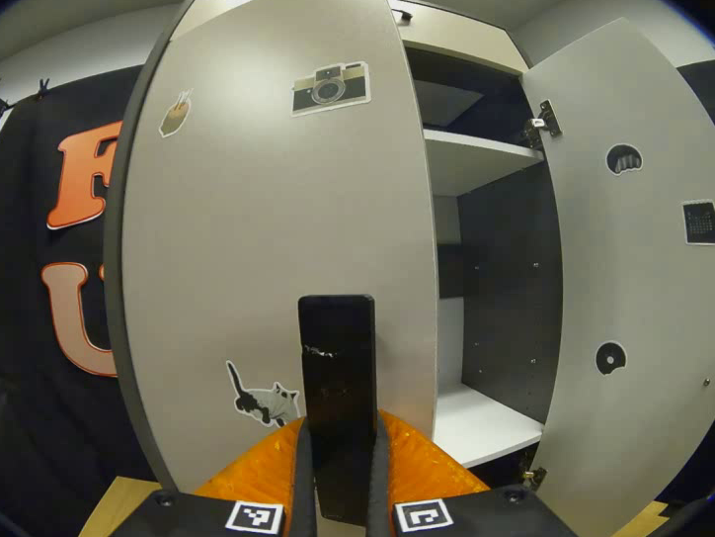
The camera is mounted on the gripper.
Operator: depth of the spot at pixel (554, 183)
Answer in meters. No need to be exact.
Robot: About 0.34 meters
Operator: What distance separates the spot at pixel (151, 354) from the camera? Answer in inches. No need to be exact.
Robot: About 7 inches
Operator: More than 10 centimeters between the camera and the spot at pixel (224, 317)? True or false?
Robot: True
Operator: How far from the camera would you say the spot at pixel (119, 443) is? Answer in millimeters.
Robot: About 534 millimeters
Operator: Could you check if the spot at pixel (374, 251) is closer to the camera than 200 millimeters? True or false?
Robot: True
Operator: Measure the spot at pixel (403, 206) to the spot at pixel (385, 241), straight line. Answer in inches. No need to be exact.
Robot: About 1 inch
